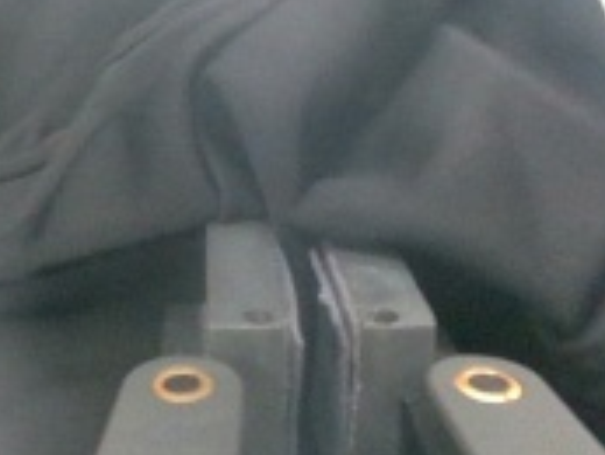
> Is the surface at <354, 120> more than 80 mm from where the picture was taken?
yes
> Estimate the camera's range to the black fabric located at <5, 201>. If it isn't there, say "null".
roughly 147 mm
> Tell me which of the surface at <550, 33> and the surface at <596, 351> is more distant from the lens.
the surface at <550, 33>
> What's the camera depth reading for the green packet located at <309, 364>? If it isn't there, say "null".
null
